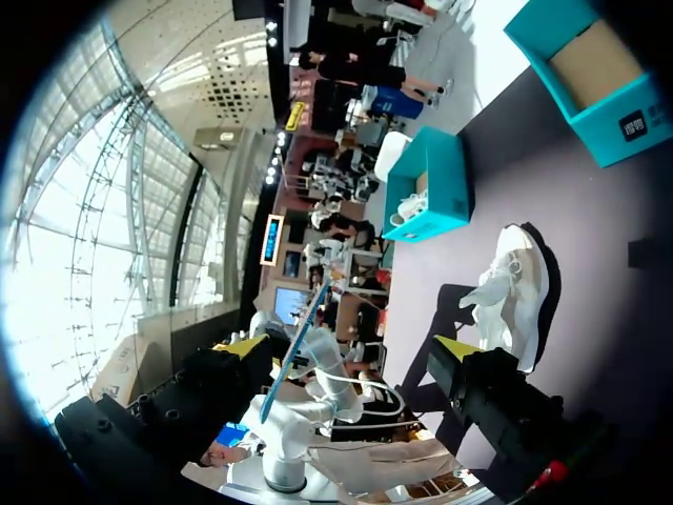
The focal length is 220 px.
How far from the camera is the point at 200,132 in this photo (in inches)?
184.54

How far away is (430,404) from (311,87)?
255.87 inches

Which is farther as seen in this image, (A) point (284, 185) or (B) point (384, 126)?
(A) point (284, 185)

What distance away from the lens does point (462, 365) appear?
0.243 ft

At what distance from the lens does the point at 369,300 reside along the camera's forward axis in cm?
283.6

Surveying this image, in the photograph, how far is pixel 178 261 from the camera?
437.7 centimetres

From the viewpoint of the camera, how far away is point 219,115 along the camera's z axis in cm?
466.4

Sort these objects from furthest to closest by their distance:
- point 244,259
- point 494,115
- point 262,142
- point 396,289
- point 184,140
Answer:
point 244,259 → point 262,142 → point 184,140 → point 396,289 → point 494,115

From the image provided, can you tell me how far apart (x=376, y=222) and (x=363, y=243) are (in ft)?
4.53

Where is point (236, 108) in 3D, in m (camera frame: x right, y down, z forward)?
(-3.301, -4.283, 4.634)

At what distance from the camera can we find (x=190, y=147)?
435.1cm

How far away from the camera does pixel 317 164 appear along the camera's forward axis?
15.091 ft

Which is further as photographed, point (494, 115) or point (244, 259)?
point (244, 259)

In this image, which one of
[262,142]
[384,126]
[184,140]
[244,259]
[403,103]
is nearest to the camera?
[403,103]

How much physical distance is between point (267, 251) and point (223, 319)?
262.9 cm

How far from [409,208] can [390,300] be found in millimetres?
519

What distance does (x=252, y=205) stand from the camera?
6.59 meters

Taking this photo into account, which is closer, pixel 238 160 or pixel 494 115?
pixel 494 115

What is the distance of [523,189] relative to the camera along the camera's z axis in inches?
13.92

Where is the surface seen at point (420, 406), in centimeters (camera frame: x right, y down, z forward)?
(23.3, 50.3, 60.6)

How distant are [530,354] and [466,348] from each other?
1.208 ft

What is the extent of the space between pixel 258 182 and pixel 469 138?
7.15 meters

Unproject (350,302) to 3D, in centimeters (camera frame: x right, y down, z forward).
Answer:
(-1.0, 55.4, 277.2)
